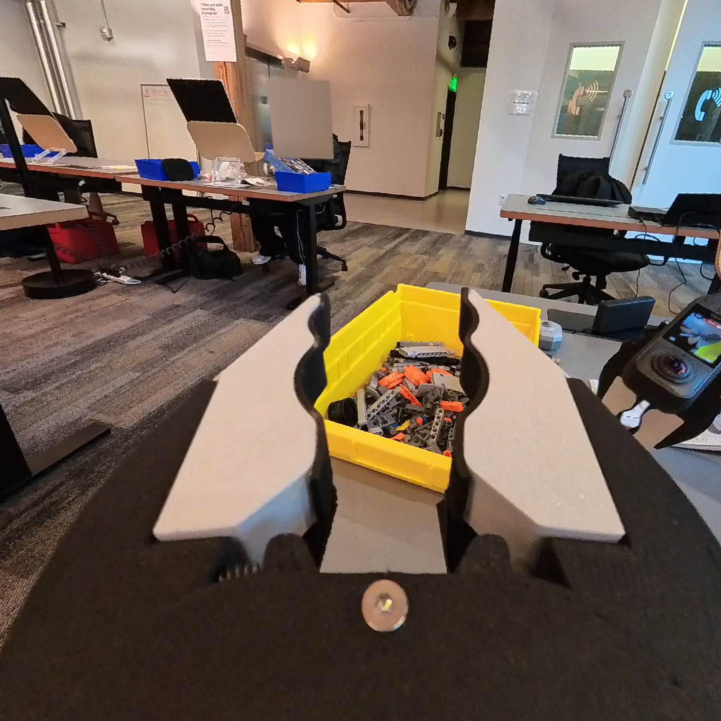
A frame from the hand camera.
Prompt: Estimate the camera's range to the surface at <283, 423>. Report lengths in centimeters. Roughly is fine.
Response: 8cm

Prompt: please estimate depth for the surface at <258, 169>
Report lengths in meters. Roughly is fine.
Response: 2.58m

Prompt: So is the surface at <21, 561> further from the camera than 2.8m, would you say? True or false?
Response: false

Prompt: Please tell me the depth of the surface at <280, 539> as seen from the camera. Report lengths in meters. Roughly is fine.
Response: 0.06m

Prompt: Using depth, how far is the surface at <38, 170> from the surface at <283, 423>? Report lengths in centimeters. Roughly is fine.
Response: 343cm

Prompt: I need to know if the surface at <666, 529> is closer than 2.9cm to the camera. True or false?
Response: false

